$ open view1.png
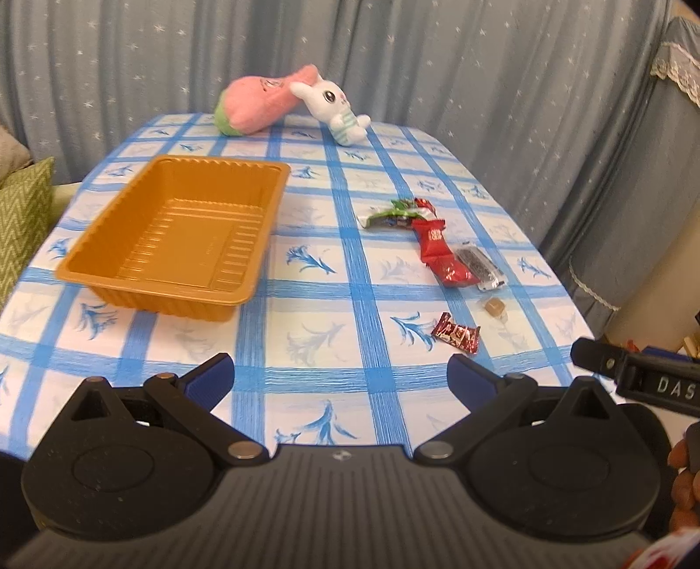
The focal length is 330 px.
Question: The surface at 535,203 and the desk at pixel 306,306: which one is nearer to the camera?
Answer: The desk at pixel 306,306

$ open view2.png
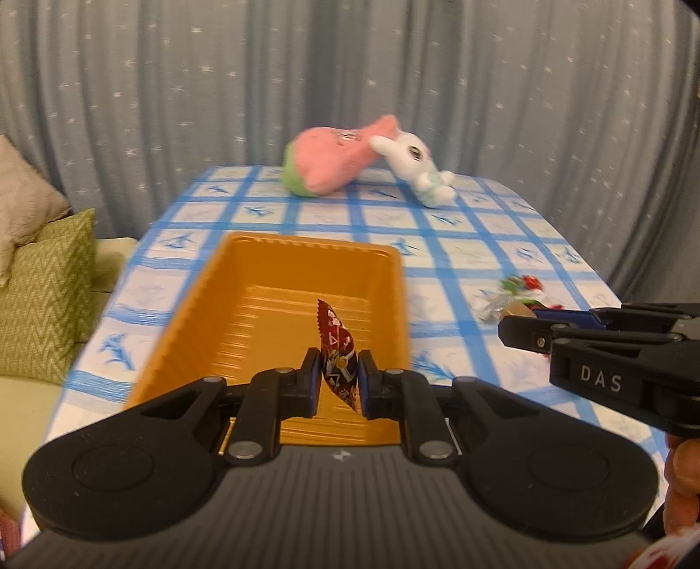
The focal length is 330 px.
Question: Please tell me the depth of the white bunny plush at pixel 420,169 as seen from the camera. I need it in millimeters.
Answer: 572 millimetres

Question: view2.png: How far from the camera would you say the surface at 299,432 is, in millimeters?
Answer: 263 millimetres

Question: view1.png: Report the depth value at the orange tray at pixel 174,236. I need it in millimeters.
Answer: 391 millimetres

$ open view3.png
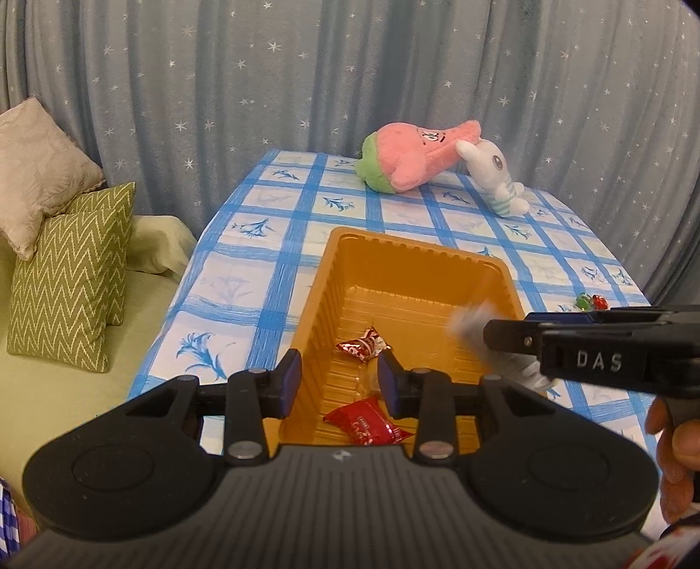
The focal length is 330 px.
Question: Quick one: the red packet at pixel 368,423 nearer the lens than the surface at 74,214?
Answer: Yes

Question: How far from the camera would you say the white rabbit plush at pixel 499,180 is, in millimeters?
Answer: 540 millimetres

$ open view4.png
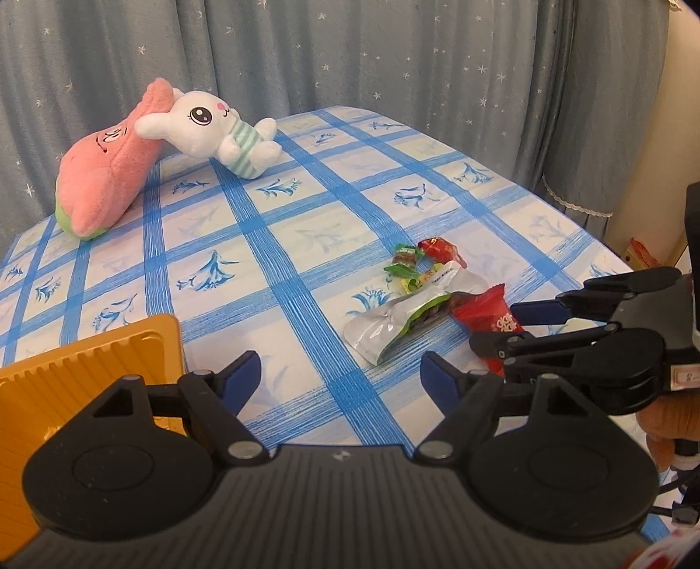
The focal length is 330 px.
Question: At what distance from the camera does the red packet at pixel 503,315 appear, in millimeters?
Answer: 215 millimetres

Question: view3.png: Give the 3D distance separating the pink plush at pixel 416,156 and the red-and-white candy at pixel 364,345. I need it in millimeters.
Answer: 375 millimetres

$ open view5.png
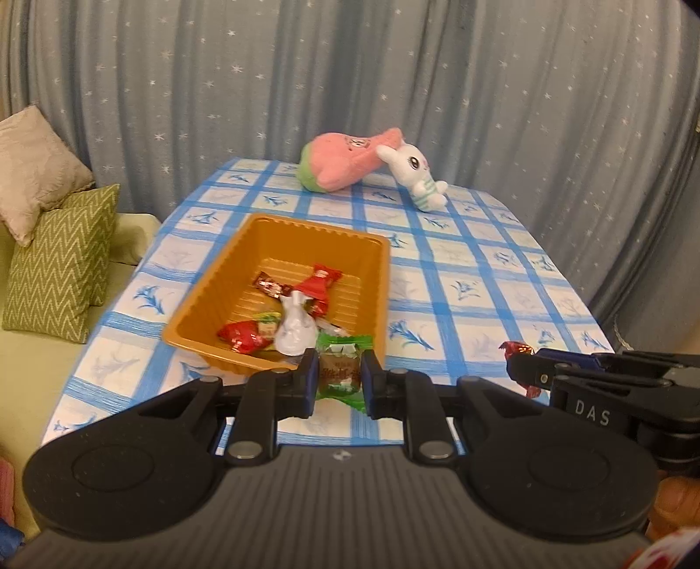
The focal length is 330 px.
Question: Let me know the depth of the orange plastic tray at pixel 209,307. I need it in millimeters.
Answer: 351 millimetres

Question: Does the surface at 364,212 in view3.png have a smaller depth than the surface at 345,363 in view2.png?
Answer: No

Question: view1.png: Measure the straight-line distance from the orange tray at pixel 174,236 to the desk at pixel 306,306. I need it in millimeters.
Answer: 207 millimetres

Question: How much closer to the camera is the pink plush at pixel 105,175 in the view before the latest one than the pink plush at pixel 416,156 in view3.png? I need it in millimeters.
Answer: 225 millimetres

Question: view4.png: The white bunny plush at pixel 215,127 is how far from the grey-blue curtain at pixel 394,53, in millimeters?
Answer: 558 millimetres

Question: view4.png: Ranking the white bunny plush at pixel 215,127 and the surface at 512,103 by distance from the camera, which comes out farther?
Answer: The surface at 512,103

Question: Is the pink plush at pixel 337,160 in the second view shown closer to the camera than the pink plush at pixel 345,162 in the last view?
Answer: Yes

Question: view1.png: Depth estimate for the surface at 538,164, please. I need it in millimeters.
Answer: 1062 millimetres

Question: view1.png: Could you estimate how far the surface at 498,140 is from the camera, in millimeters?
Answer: 1050 millimetres

